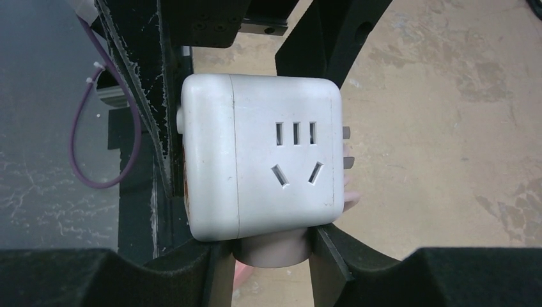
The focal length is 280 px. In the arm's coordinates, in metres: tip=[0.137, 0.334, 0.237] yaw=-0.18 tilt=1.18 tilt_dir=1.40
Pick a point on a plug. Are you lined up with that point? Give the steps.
Plug: pixel (260, 121)
Going straight down, the gripper lands at: (272, 206)
Gap right in the image ~ -0.002 m
Gap up in the image ~ 0.016 m
Image right, in the arm's axes = (cos(yaw), sin(yaw)) = (cos(-0.18), sin(-0.18)) = (0.984, -0.179)
Image up, in the arm's axes = (-sin(yaw), cos(yaw)) = (0.179, 0.984)
Move = gap right * image right + gap up * image up = -0.002 * (0.984, -0.179) + 0.016 * (0.179, 0.984) = (0.001, 0.016) m
Target = tip + move = (0.137, 0.334) + (0.001, 0.016) = (0.138, 0.350) m
Distance to move = sqrt(0.001**2 + 0.016**2) = 0.016 m
Lined up (within 0.02 m)? 0.016 < 0.02, so yes
